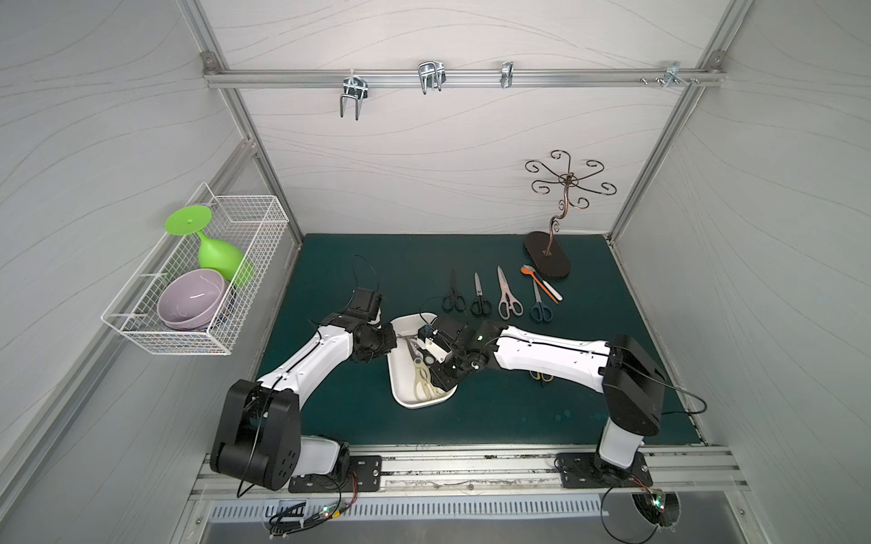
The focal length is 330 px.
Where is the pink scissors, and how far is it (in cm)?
(509, 304), 104.3 cm
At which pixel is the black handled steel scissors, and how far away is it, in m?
(481, 306), 1.038 m
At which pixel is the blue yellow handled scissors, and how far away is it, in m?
(540, 311), 1.026 m
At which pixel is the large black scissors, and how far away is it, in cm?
(455, 300), 106.0 cm
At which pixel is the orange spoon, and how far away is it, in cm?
(524, 270), 114.0 cm
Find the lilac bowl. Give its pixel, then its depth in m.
(189, 298), 0.628 m
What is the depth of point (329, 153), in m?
1.005
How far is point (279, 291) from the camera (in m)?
1.143
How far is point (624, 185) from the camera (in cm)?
111.1
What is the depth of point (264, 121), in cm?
93.0
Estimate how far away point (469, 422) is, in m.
0.835
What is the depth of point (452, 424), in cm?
83.0
